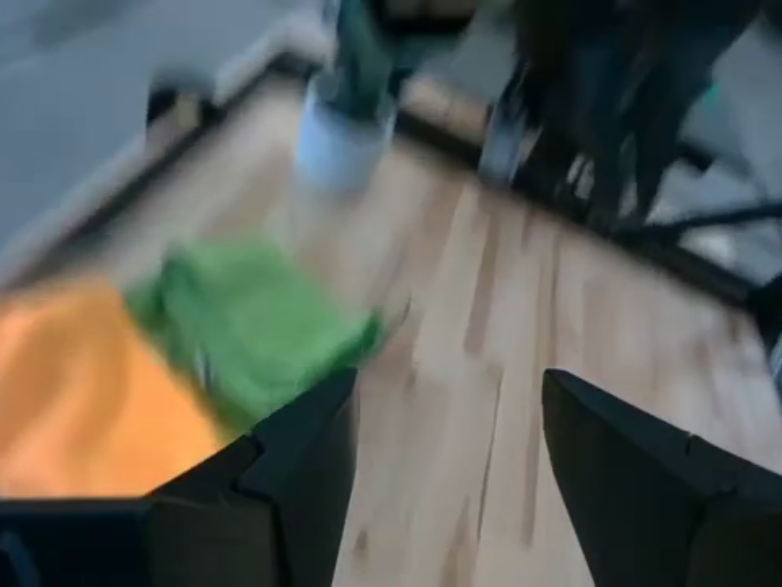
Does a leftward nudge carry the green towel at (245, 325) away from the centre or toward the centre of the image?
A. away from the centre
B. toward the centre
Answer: A.
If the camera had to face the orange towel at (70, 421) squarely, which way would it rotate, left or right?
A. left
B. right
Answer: A.
